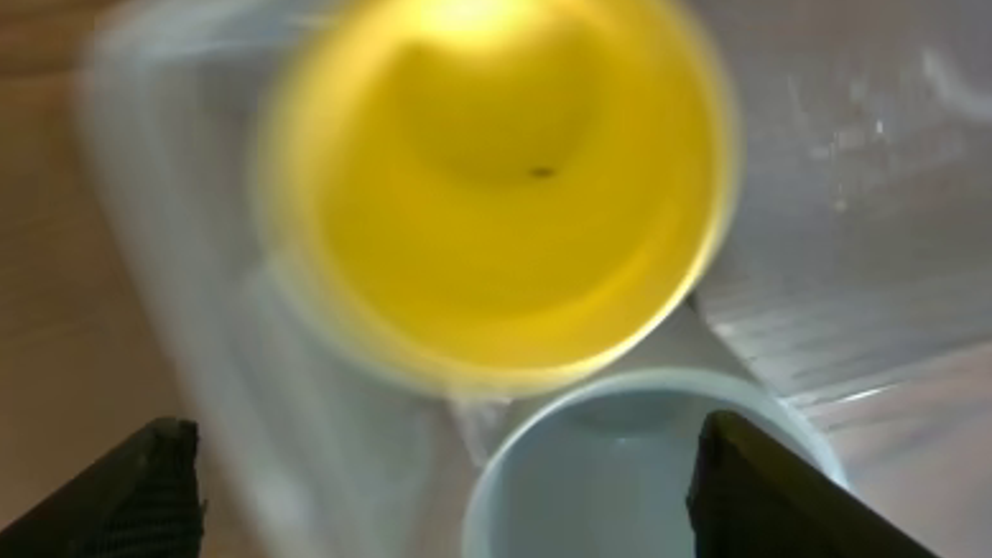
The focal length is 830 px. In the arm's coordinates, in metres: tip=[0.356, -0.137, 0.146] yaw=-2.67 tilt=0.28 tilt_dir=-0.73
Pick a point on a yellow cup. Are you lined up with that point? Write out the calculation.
Yellow cup: at (498, 161)
Going straight down, the gripper lands at: (456, 289)
Error right in the image: about 0.007 m
Error up in the image: about 0.022 m
Image right, in the arm's axes = (cos(yaw), sin(yaw)) = (cos(-2.67), sin(-2.67)) = (-0.891, -0.454)
Image up, in the arm's axes = (-sin(yaw), cos(yaw)) = (0.454, -0.891)
Move = error right * image right + error up * image up = 0.007 * (-0.891, -0.454) + 0.022 * (0.454, -0.891) = (0.004, -0.023) m
Goal = tip + move = (0.356, -0.137) + (0.004, -0.023) = (0.360, -0.160) m
Distance to move = sqrt(0.004^2 + (-0.023)^2) = 0.023 m
Lined up (within 0.02 m)? 0.023 >= 0.02, so no
